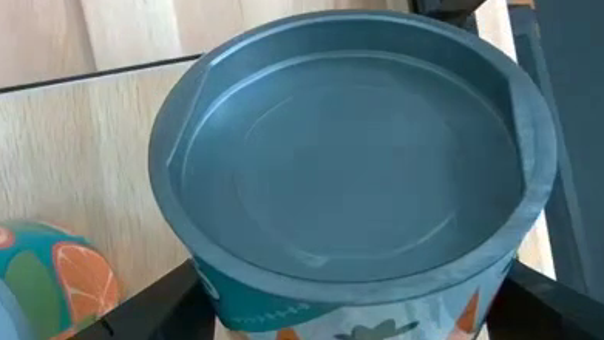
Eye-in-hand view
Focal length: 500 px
Is pixel <175, 42> further away from the camera than pixel <385, 334>? -> Yes.
Which is the more distant of pixel <227, 246> and pixel <79, 295>? -> Pixel <79, 295>.
How far is pixel <161, 121> from pixel <383, 22>, in cm? -> 4.4 cm.
If I drew a straight line from pixel <175, 42> to pixel <227, 246>, how long would it be, in cm? -> 15.5 cm.
